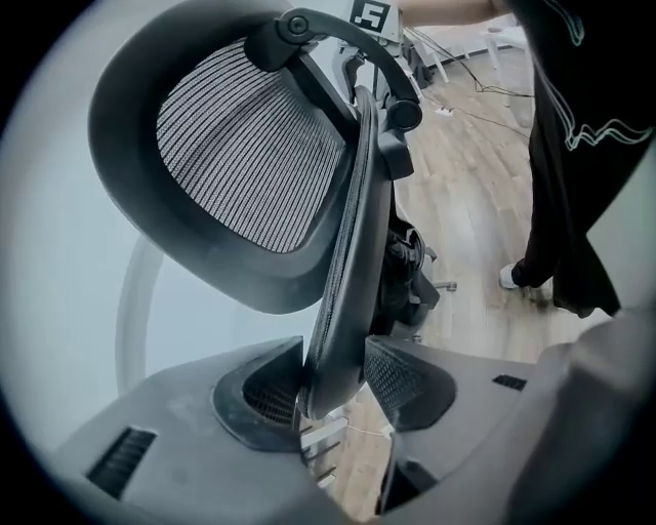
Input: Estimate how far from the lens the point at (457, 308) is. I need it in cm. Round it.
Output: 72 cm
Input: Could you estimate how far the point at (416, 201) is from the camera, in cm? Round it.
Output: 112 cm
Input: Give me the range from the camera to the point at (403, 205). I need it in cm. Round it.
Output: 121 cm
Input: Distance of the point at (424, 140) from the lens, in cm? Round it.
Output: 117 cm
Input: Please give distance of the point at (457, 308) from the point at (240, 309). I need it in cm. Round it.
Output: 138 cm
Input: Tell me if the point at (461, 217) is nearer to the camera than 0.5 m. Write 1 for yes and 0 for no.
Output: 0
